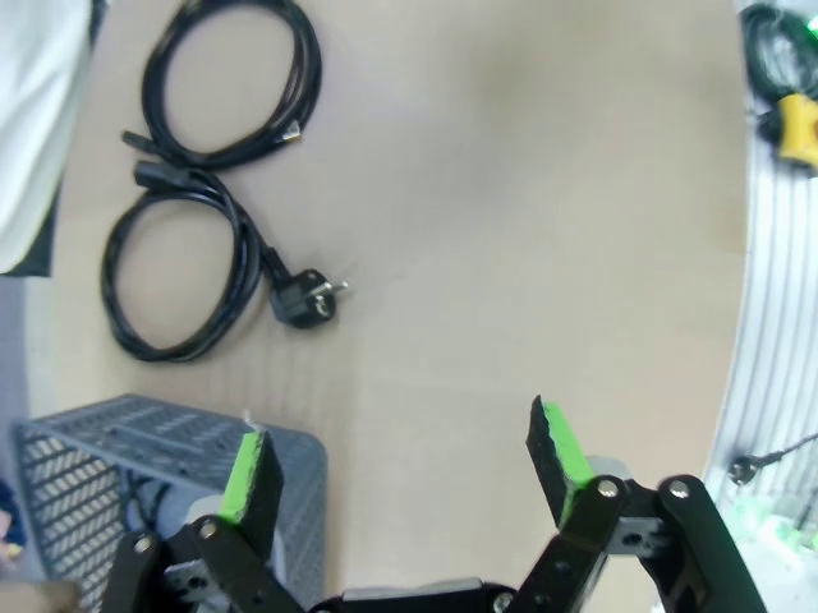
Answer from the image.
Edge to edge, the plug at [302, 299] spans 4.5 centimeters.
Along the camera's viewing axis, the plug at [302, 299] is 29.3 centimeters out.
